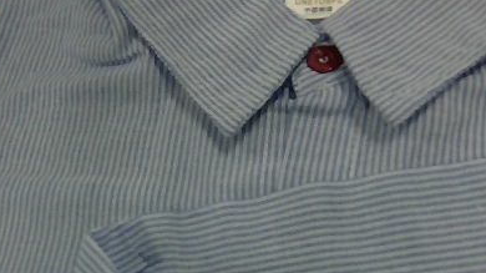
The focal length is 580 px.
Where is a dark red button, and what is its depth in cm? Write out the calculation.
Location: (323, 59)
Edge pixels: (307, 59), (342, 59)
Span in pixels = 342 - 307 = 35 px
True span ~ 1.3 cm
Distance from the camera = focal length * true span / span in pixels = 580 * 1.3 / 35 = 21.5 cm
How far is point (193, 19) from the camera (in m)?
0.229
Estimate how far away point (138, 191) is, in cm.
20.8
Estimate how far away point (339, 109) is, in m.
0.204
